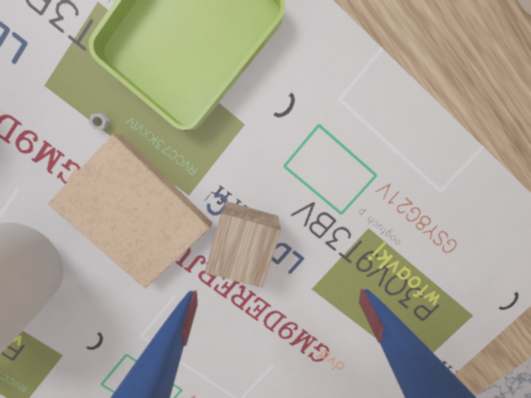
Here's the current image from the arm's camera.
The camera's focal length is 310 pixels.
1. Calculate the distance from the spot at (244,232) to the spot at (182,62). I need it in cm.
about 11 cm
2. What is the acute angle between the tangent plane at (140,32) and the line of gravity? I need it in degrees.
about 90 deg
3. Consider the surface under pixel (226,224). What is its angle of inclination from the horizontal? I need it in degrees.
about 0 deg
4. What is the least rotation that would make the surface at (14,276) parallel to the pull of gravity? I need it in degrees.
about 5 deg
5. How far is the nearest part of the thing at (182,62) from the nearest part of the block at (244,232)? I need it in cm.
about 5 cm
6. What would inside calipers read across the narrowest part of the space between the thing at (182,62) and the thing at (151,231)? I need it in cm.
about 3 cm
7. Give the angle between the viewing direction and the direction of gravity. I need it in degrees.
about 13 deg
